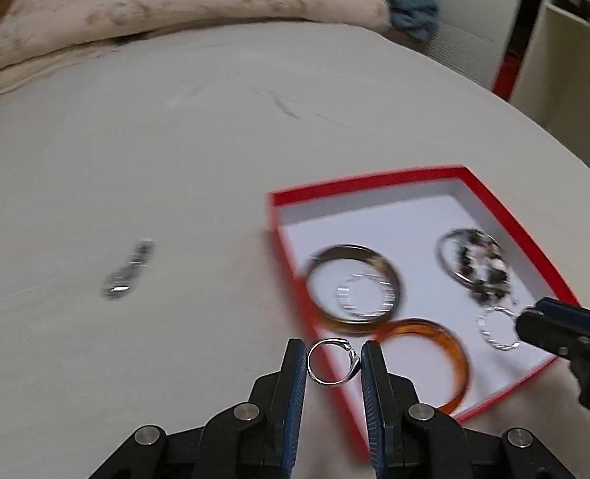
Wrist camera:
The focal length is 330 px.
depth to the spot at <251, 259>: 27.2 cm
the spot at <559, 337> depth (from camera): 12.3 cm
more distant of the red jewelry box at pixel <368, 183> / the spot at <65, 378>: The red jewelry box at pixel <368, 183>
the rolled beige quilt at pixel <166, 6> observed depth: 83.3 cm
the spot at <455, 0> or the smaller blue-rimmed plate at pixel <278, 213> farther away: Not in frame
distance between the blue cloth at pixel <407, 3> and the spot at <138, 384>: 172.9 cm
